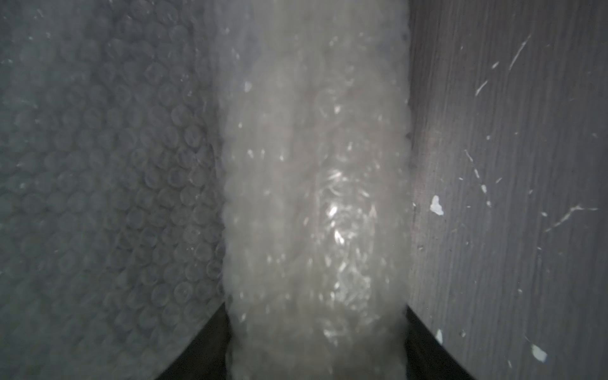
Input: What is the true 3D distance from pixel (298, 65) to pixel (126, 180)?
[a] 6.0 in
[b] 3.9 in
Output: b
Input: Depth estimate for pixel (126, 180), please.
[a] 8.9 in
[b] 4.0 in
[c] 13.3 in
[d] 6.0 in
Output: b
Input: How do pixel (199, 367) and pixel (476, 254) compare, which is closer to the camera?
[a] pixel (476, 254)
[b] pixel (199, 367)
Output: b
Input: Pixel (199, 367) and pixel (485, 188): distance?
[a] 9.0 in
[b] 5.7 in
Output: b
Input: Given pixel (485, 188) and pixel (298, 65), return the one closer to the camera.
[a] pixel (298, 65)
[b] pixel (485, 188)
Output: a
